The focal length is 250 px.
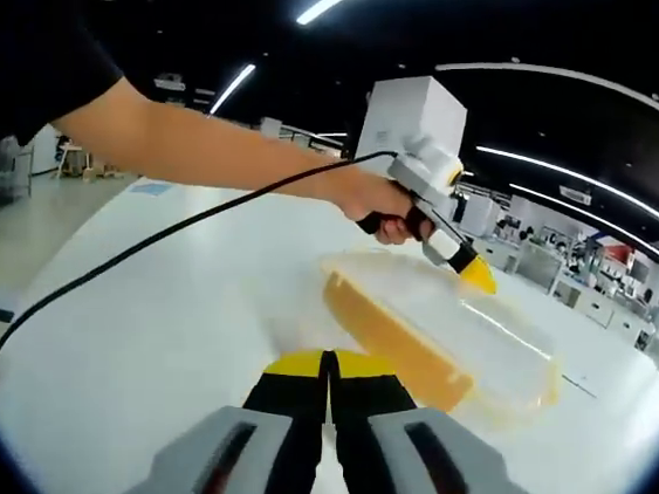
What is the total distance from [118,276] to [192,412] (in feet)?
0.59

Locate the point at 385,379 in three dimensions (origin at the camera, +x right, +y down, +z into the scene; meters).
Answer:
(0.022, 0.051, 0.084)

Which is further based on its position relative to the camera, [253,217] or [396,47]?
[396,47]

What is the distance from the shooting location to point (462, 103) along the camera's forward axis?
10.078 feet

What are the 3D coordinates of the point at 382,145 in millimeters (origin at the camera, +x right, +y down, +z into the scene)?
(719, -1378, 3115)

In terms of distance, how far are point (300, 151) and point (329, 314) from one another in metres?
0.18

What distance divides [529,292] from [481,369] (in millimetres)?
604

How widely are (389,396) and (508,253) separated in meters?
2.34

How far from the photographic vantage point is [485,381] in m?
0.19

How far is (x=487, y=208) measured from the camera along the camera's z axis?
204.7 centimetres

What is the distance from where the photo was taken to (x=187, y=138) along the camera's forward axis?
18.5cm

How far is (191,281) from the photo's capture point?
24.0cm

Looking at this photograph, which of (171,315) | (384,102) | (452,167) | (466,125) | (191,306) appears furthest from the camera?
(466,125)

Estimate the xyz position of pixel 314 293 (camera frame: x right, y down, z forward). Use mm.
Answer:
(-18, 57, 299)

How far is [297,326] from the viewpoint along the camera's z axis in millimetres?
226

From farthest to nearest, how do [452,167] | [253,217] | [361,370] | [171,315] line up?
[253,217] → [452,167] → [171,315] → [361,370]

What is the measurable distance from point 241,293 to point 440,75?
375.0 cm

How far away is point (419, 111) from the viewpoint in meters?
2.62

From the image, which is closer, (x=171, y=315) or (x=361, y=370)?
(x=361, y=370)

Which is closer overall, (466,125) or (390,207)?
(390,207)

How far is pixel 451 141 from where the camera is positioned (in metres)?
3.03

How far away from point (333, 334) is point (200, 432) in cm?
18.8

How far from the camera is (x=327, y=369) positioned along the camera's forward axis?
9.7 centimetres
